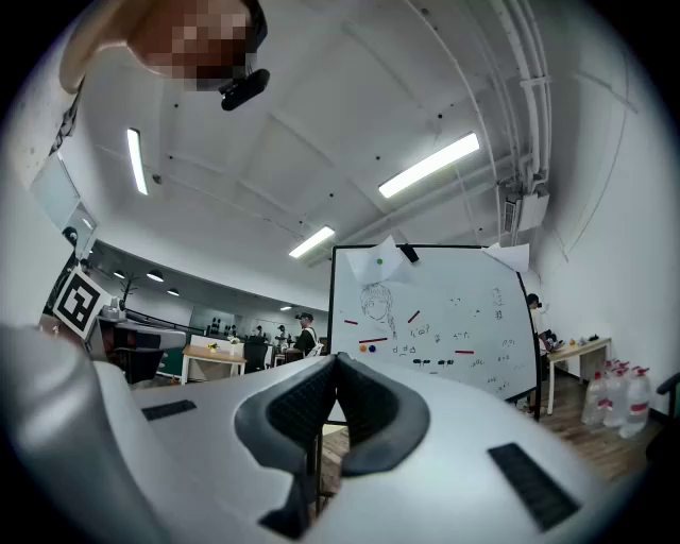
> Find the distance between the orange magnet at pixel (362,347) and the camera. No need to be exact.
0.7 meters
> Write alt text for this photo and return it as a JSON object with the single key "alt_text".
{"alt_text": "Fisheye view past a dark gripper towards a whiteboard with drawings and magnets in a bright indoor workspace."}
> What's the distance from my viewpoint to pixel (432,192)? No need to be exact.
2.3 meters
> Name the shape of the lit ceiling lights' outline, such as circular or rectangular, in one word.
Rectangular
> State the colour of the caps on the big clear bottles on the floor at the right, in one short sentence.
The caps are red.
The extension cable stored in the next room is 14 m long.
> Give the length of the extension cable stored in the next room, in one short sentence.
The extension cable is 14 m long.
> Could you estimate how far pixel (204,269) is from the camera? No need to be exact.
3.1 meters
